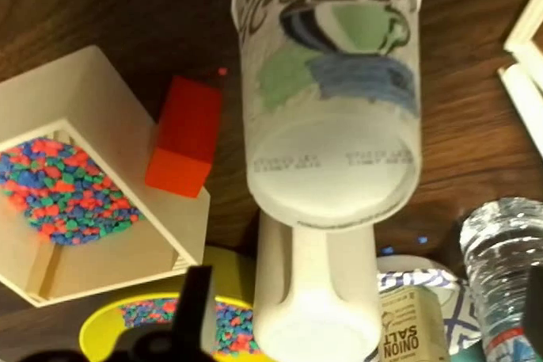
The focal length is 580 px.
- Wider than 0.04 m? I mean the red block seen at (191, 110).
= no
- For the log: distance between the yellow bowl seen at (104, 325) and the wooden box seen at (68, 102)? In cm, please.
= 21.0
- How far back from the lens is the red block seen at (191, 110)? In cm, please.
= 31.0
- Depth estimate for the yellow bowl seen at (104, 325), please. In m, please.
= 0.436
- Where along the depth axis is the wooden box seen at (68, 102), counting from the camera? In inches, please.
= 11.0
